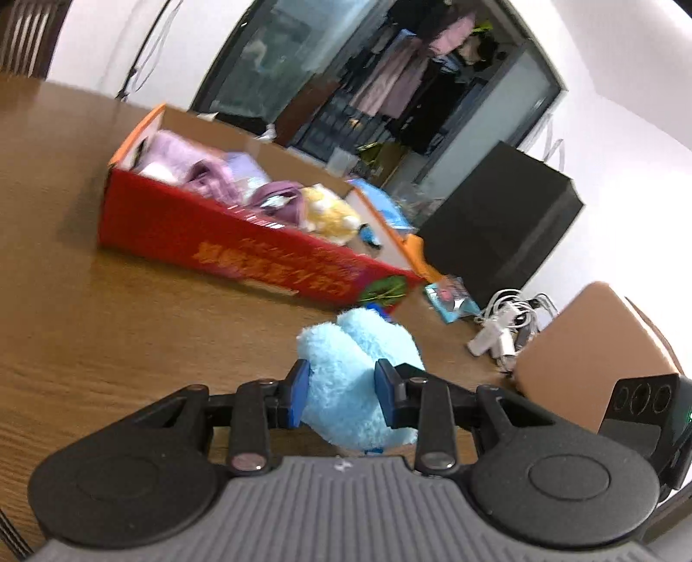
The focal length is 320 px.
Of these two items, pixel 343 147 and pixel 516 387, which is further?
pixel 343 147

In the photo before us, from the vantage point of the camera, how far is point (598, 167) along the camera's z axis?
196.2cm

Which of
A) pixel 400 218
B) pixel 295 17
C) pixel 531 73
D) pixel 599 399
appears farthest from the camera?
pixel 531 73

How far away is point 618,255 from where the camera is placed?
1.758 metres

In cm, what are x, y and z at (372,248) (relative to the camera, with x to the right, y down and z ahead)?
(3.6, -5.5, 43.0)

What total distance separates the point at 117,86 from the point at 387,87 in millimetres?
2344

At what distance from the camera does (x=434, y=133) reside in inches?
119.87

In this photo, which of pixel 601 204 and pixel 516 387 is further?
pixel 601 204

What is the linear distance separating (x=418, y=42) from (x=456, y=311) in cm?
292.3

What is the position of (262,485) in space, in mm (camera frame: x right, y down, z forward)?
(-16, 38, 52)

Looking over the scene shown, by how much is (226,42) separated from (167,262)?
174.7cm

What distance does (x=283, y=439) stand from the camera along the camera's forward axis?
18.7cm

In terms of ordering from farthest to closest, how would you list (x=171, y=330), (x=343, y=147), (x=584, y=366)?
(x=343, y=147), (x=584, y=366), (x=171, y=330)

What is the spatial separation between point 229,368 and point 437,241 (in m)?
0.569

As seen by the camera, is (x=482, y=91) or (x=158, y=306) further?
(x=482, y=91)

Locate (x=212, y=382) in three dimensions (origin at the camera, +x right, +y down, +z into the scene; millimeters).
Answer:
(-85, 59, 187)

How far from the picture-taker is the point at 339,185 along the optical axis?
48.5cm

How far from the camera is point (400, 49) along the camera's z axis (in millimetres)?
2434

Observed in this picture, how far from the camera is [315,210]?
14.72 inches

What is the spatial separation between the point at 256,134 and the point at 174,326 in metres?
1.496

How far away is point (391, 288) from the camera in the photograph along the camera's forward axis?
344 millimetres

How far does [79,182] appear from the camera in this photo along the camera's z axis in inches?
8.70

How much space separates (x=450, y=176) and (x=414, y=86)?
1129 millimetres
